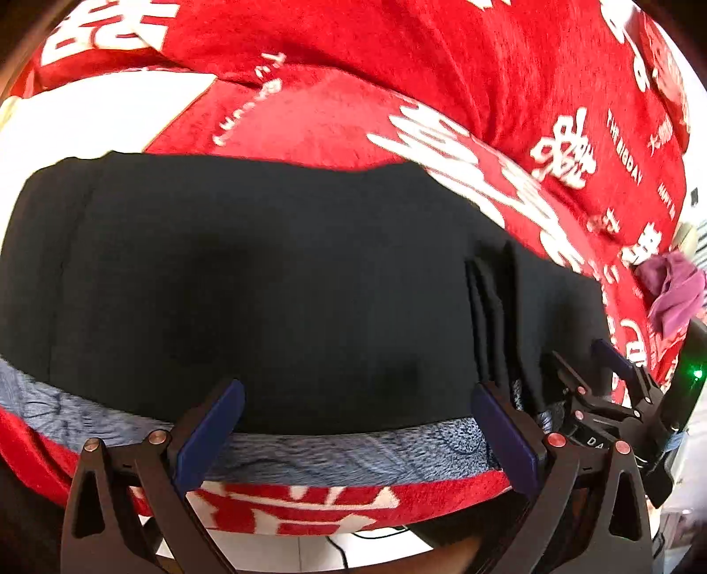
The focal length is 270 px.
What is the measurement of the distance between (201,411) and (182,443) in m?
0.016

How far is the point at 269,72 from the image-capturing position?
284 mm

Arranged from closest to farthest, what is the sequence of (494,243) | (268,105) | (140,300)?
(140,300)
(494,243)
(268,105)

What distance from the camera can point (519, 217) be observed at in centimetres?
29.8

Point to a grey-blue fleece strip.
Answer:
(332, 455)

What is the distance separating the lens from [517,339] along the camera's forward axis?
16.1 centimetres

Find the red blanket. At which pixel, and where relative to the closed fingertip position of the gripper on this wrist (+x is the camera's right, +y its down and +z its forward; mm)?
[398,66], offset (65, -383, 162)

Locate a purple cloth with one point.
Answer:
[672, 292]

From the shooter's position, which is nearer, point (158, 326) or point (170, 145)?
point (158, 326)

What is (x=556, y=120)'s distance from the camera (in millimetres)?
321

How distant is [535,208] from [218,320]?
0.445m

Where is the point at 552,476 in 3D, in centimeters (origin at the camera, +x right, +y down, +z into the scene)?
(5.2, 4.7, 4.7)

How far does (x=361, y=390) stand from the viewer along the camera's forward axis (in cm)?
13.1

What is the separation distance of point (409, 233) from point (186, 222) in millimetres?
137

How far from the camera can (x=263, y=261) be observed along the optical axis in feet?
0.447

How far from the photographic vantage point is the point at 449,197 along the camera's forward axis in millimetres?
191

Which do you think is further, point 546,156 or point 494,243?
point 546,156

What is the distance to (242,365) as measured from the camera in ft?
0.383

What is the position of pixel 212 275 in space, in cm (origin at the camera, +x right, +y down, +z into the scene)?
(-7.2, -1.3, 12.5)

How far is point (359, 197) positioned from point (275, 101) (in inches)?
9.27
